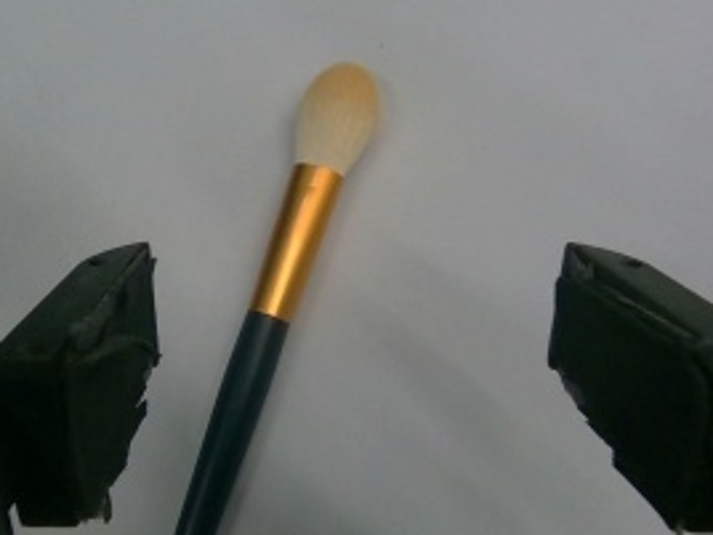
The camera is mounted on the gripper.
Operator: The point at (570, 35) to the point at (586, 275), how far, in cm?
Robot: 12.8 cm
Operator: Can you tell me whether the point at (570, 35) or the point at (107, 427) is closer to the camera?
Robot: the point at (107, 427)
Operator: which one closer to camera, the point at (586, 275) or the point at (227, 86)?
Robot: the point at (586, 275)
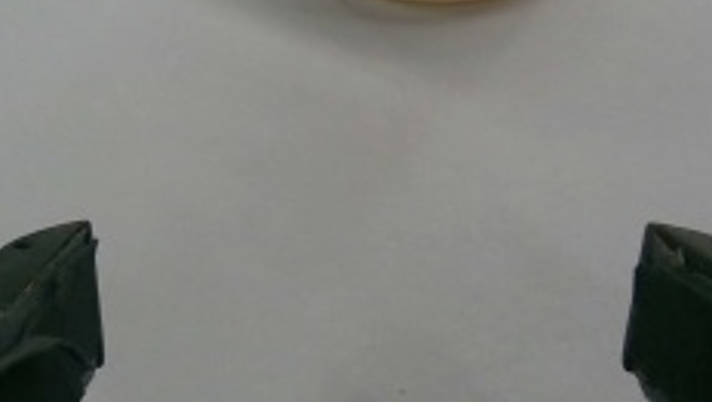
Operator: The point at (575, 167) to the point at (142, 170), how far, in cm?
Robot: 12.2 cm
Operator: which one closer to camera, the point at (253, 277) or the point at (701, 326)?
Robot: the point at (701, 326)
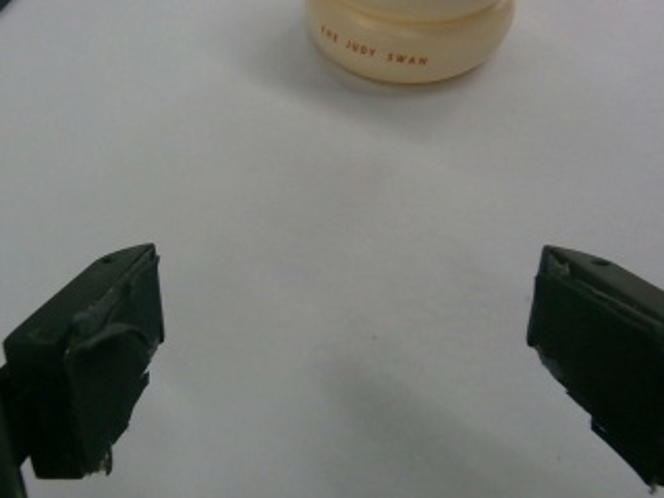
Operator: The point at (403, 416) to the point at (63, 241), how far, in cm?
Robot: 14.6 cm
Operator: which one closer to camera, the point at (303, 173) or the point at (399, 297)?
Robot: the point at (399, 297)
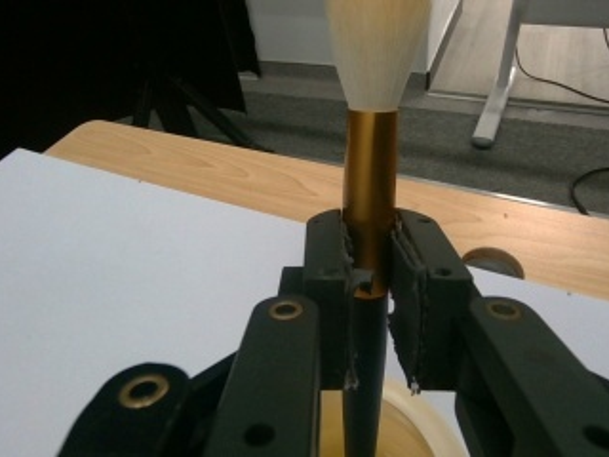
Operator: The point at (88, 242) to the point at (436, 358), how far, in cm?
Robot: 38.1 cm
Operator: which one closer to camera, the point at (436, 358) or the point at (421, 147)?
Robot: the point at (436, 358)
